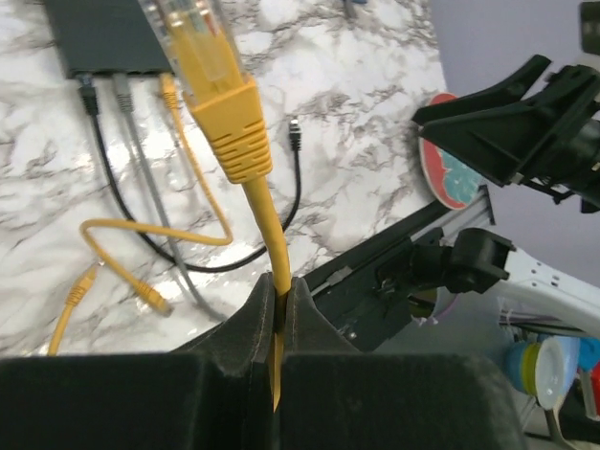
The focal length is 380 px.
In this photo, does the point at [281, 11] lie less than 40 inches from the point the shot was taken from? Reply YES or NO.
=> YES
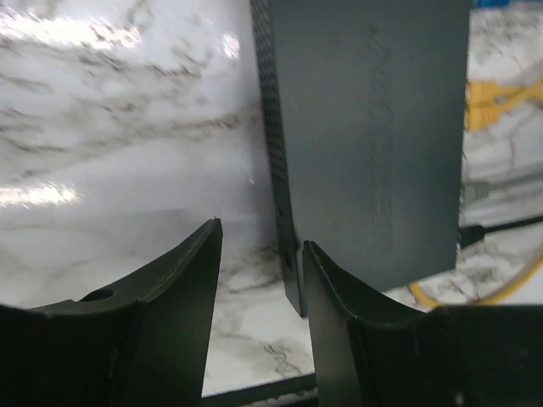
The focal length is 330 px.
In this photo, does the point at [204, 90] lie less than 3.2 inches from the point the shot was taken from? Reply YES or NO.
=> NO
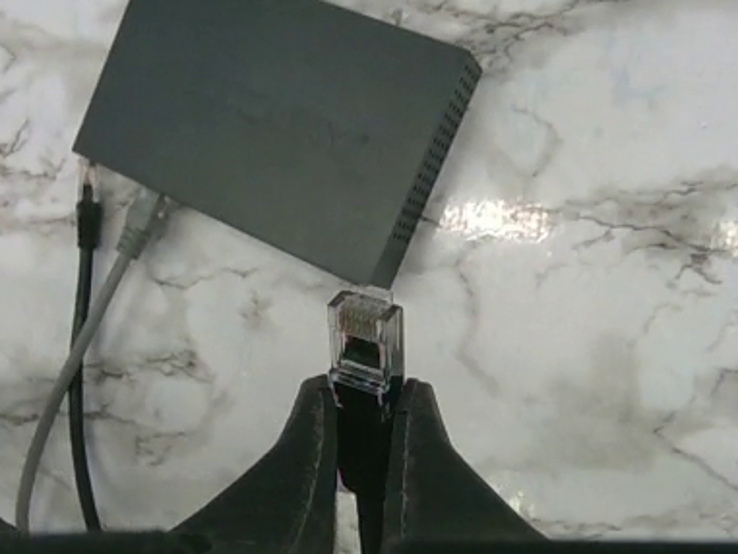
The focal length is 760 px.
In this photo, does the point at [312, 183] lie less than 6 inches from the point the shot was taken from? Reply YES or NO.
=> NO
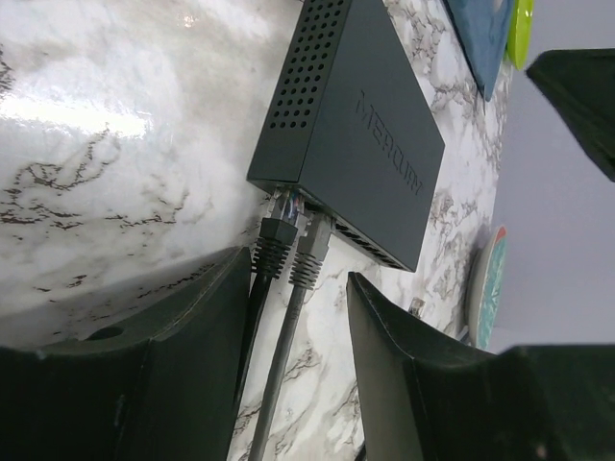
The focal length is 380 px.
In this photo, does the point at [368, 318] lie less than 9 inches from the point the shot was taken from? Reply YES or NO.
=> YES
